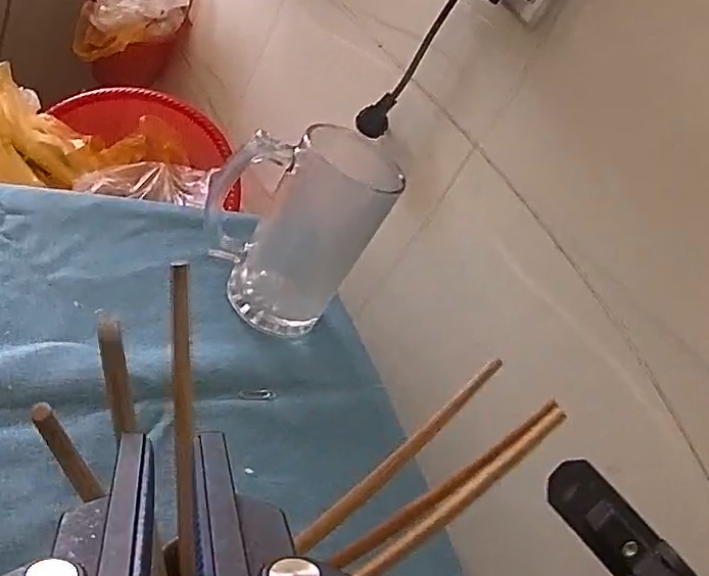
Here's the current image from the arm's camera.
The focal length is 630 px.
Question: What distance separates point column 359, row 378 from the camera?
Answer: 50.3 cm

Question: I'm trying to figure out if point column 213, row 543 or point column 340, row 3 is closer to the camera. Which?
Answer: Point column 213, row 543

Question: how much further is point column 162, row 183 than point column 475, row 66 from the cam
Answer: 17.6 cm

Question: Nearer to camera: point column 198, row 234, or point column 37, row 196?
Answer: Point column 37, row 196

